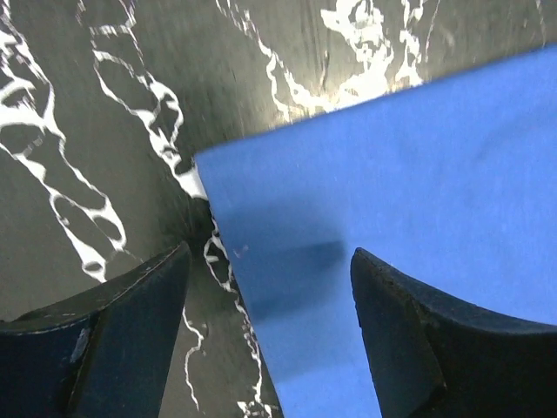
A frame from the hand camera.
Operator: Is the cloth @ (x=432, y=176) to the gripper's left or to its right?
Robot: right
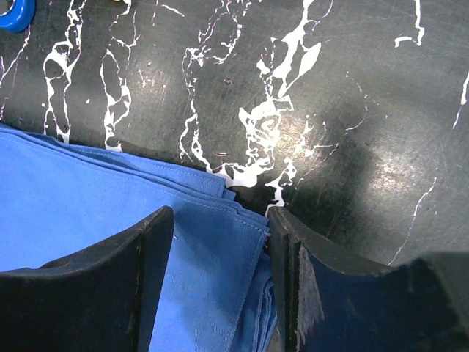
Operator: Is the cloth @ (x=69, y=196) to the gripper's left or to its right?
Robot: left
